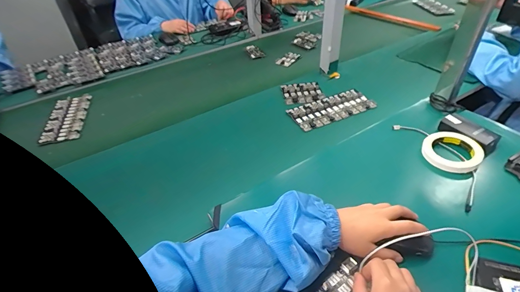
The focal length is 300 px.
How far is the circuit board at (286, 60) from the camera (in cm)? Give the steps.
Edges: (275, 63), (300, 55)
Actual size ~ 9.7 cm
Size in pixels = sqrt((300 - 275)**2 + (63 - 55)**2) = 26 px
Depth = focal length * actual size / size in pixels = 300 * 9.7 / 26 = 111.9 cm
